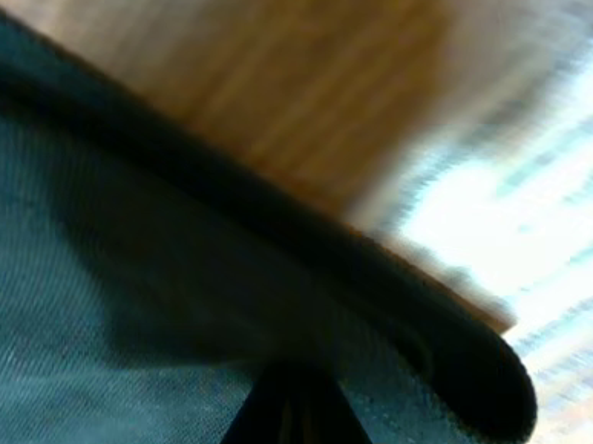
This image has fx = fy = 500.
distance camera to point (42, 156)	79 millimeters.
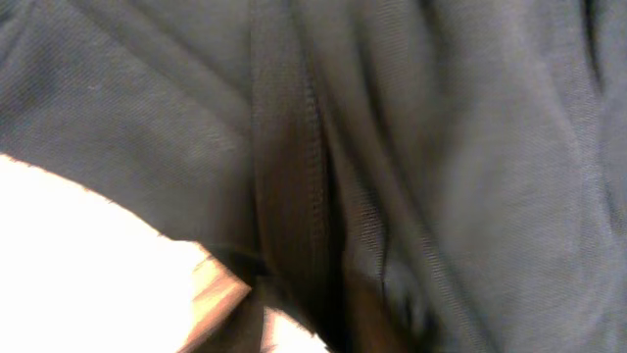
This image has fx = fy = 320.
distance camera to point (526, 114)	107 millimeters.
